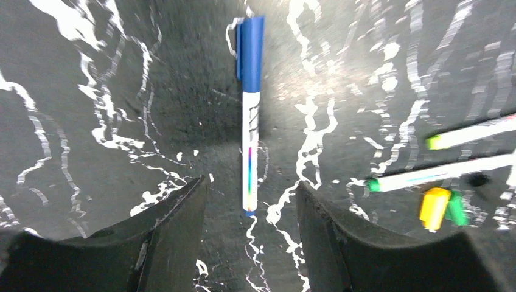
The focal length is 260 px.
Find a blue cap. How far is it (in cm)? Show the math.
Location: (249, 28)
Edges: (246, 92), (250, 18)
Apparent size = √((250 - 246)² + (92 - 18)²) = 74 px
True size ≈ 3.5 cm
Distance = focal length × true size / apparent size = 260 × 3.5 / 74 = 12.3 cm
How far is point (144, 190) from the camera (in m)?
0.177
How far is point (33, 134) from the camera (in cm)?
14.8
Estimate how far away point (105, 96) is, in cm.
13.9
